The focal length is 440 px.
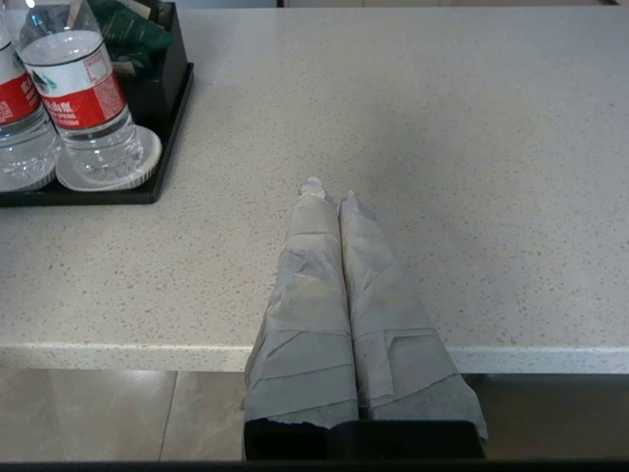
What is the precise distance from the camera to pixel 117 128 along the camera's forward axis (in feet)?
1.171

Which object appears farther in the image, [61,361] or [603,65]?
[603,65]

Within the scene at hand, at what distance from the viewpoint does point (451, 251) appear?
1.084 ft

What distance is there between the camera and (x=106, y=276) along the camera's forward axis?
301 mm

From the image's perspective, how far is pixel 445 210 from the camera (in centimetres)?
35.8

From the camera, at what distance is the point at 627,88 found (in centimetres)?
49.0

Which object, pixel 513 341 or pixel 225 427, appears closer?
pixel 513 341

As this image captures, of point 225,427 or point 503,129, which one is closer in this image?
point 503,129

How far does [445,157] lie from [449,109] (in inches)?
3.22

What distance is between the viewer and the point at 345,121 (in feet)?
1.430

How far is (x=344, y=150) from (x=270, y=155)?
2.71 inches

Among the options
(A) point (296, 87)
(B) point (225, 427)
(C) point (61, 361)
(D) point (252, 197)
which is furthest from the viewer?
(B) point (225, 427)

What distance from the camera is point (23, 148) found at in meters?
0.364

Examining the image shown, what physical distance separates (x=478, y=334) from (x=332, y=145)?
0.695ft

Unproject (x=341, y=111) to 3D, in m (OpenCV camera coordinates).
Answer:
(0.026, -0.126, 0.447)

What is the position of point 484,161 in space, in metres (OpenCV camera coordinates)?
(0.153, -0.067, 0.401)

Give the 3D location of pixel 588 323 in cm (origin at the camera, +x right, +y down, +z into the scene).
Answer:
(18.2, 5.8, 29.5)

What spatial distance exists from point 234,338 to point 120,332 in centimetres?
7.5

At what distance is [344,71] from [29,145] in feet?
1.085

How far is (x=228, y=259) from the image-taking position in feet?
1.037

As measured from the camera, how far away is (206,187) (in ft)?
1.198

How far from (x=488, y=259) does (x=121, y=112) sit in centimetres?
31.6

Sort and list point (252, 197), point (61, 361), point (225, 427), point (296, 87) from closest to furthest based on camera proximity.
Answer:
point (61, 361) → point (252, 197) → point (296, 87) → point (225, 427)
